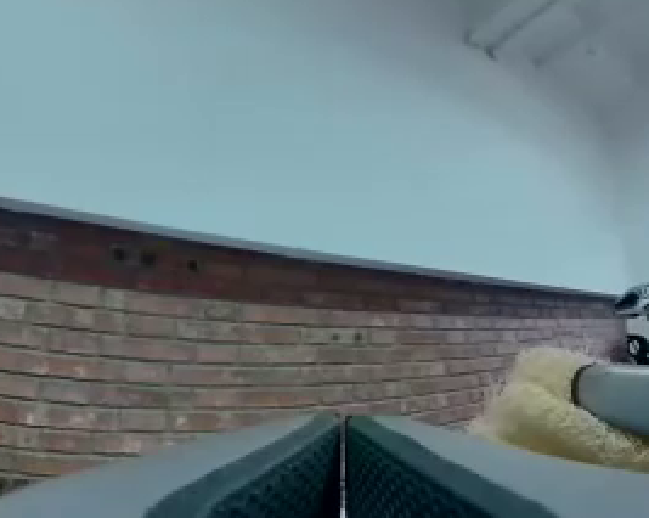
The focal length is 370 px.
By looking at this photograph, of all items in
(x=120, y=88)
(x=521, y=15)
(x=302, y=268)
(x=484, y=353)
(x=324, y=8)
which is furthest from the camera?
(x=521, y=15)

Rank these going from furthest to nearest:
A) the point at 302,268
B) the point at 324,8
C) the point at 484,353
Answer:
the point at 484,353 > the point at 324,8 > the point at 302,268

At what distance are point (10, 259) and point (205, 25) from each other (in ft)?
2.77

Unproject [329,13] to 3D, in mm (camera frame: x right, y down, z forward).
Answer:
(13, -946, 1242)

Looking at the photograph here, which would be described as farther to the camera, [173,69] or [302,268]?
[302,268]

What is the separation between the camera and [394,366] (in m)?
1.21

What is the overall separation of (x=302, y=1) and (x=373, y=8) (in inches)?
14.84

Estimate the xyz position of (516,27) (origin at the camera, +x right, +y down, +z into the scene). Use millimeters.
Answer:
(1089, -1310, 1707)

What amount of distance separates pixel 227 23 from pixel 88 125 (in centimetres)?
55.3

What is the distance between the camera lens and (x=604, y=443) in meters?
0.13

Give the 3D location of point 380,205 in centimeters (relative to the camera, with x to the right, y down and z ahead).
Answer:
(17.9, -17.1, 115.3)

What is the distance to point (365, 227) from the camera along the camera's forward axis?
110.3 cm

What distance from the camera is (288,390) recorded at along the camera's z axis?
101.2 cm

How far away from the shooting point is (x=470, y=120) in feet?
5.04

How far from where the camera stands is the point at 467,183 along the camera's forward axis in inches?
55.77

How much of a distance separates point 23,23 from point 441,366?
170.3cm

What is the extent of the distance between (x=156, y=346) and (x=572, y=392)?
915mm

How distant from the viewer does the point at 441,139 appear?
139.4 cm

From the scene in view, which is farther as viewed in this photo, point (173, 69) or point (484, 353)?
point (484, 353)

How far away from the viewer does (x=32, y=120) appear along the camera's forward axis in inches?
27.34

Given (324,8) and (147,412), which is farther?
(324,8)

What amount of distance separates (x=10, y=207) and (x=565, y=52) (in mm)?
3140

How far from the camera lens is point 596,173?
7.497 feet
